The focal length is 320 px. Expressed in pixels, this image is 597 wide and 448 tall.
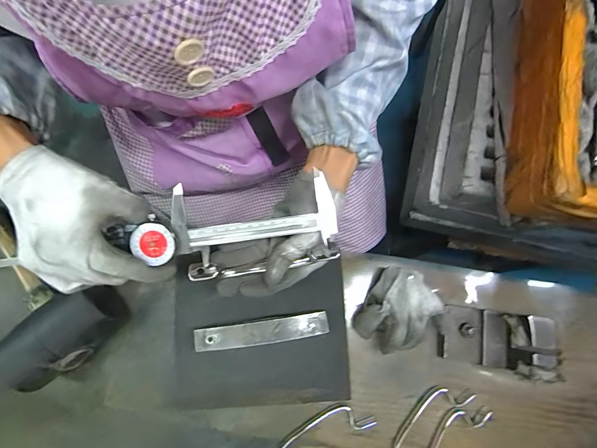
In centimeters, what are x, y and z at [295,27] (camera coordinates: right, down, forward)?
(-0.2, -14.3, 23.4)

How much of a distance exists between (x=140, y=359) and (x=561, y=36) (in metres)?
0.588

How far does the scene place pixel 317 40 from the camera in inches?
9.84

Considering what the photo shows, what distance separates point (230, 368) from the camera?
38.5cm

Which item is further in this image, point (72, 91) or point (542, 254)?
point (542, 254)

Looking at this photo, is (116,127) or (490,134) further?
(490,134)

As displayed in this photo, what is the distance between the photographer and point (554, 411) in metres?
0.384

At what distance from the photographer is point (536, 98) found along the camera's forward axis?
1.147 feet

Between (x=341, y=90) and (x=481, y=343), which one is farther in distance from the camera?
(x=481, y=343)

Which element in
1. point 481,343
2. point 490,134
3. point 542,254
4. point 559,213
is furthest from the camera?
point 542,254

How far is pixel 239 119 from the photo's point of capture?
37.1 centimetres

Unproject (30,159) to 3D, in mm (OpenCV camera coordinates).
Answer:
(-193, -46, 231)

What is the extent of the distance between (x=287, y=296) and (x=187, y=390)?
0.526 ft

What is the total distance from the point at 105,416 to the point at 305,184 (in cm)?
36.3

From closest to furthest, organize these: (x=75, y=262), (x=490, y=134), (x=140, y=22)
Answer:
(x=140, y=22) < (x=75, y=262) < (x=490, y=134)

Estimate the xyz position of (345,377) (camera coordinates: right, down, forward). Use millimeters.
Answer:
(56, 182, 381)

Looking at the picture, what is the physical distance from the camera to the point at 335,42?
0.843ft

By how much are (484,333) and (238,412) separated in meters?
0.301

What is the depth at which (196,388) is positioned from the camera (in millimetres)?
381

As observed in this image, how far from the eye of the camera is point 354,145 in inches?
11.98

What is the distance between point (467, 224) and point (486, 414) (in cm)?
37.2

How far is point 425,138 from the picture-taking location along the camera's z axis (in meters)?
0.686

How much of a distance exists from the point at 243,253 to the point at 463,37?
2.065 feet
